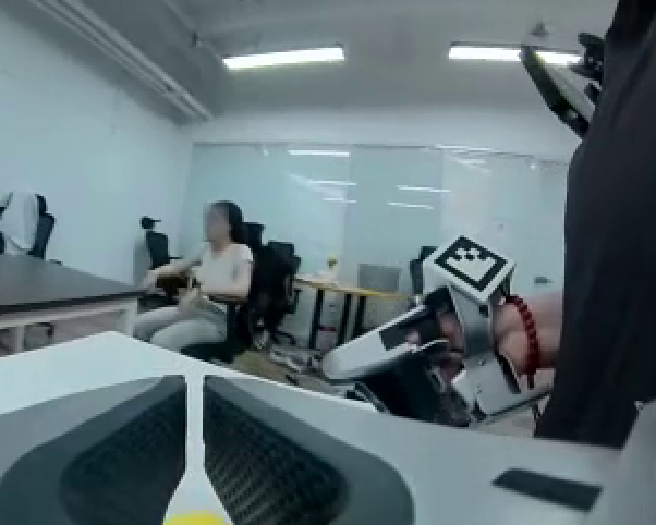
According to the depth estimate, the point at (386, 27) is 3.35 m from the camera.
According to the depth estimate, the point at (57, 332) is 2.11 m from the camera.
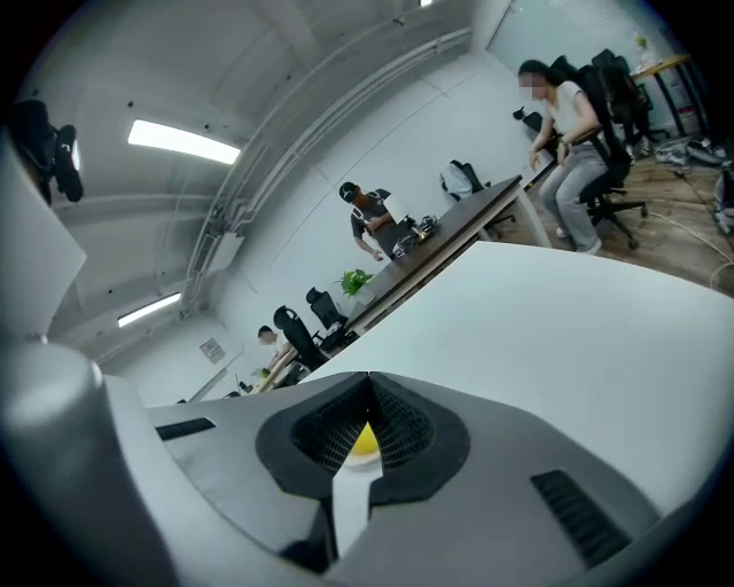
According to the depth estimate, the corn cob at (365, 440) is 0.19 m from the camera.
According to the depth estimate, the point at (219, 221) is 2.48 m from the camera.
